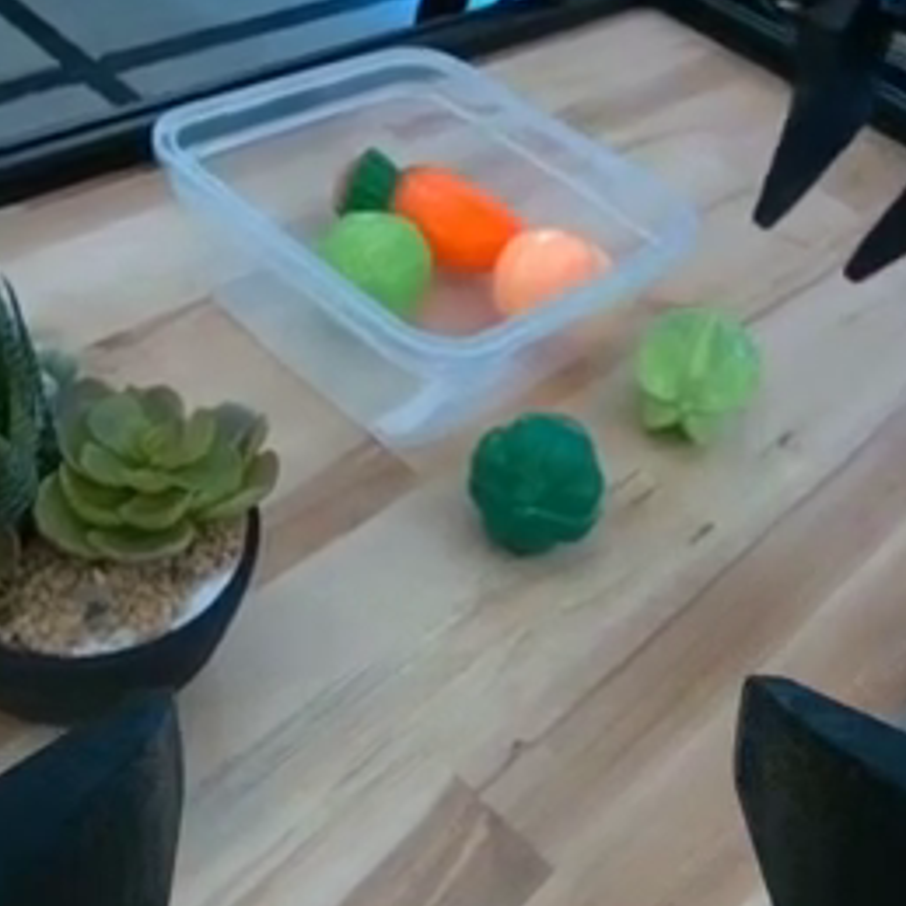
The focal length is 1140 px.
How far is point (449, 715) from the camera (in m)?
0.361
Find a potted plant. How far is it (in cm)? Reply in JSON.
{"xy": [47, 491], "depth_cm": 29.2}
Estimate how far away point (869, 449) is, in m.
0.490
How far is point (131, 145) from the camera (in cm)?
52.9
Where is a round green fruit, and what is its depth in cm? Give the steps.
Position in the image: (376, 246)
Edges: (337, 221), (429, 287)
Size in the image = sqrt((429 - 337)^2 + (287 - 221)^2) = 113 px
True size: about 4.6 cm
Distance = focal length * true size / size in the image = 1140 * 4.6 / 113 = 46.4 cm
